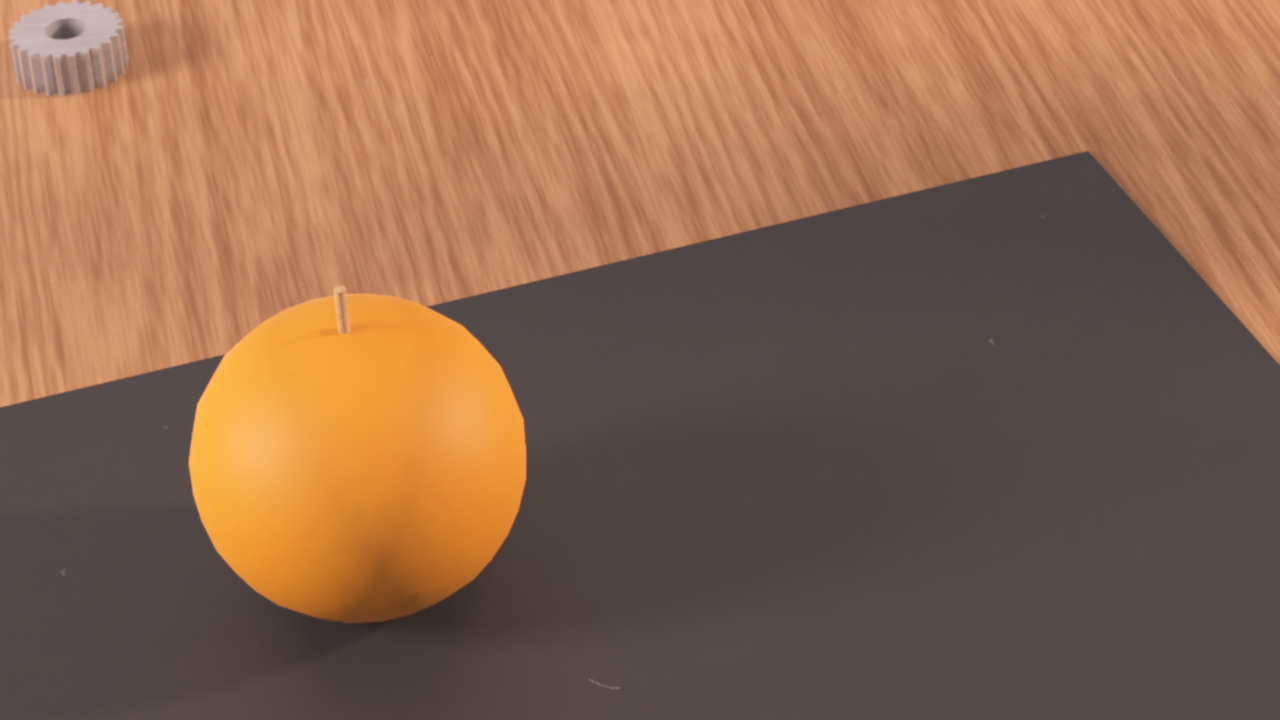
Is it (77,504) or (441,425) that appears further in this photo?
(77,504)

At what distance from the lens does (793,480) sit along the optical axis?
783mm

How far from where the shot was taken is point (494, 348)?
0.830m

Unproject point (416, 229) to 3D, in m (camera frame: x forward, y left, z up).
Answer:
(0.875, 0.055, 0.032)

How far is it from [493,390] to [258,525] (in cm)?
5.5

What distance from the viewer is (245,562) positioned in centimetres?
72.6

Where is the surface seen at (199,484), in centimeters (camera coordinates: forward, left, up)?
(72.9, 9.0, -2.5)

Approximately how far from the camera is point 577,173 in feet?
2.928

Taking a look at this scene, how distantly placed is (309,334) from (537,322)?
0.121m

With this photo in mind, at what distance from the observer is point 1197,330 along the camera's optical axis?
82.3 centimetres

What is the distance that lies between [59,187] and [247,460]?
8.07 inches

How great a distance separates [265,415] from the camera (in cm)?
71.5

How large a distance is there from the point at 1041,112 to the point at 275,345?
0.851ft

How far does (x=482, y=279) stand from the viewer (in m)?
0.855

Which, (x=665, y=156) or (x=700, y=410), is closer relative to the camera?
(x=700, y=410)

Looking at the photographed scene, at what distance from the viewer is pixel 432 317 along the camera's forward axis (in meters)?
0.736

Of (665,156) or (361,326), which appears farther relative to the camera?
(665,156)
